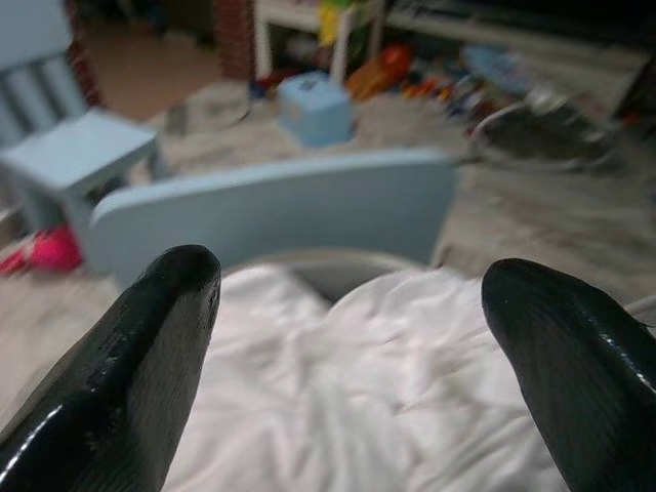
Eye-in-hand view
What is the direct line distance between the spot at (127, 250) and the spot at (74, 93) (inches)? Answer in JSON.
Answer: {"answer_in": 37.1}
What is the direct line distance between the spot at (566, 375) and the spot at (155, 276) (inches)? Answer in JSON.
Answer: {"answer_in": 3.0}
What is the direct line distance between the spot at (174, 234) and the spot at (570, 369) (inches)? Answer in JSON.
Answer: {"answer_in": 14.0}
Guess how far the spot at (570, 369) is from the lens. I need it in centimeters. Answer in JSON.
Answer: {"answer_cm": 7.1}
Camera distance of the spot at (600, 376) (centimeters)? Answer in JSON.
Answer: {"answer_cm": 6.4}
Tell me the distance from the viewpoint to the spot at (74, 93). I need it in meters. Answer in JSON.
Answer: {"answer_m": 1.074}
